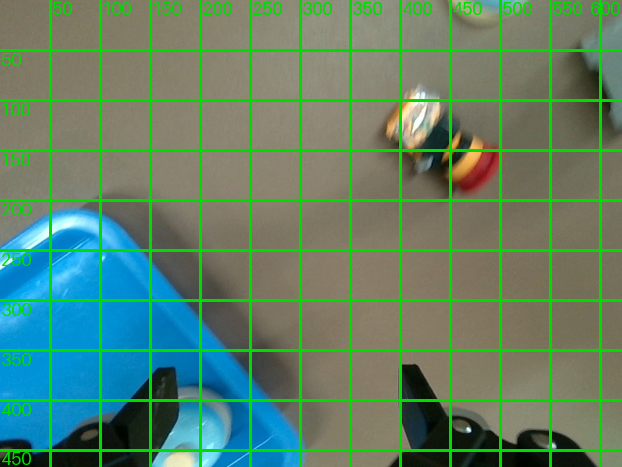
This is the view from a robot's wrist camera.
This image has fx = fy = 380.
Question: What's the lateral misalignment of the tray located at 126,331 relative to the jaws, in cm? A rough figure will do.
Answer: 13 cm left.

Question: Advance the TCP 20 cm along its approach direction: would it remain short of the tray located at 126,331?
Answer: No.

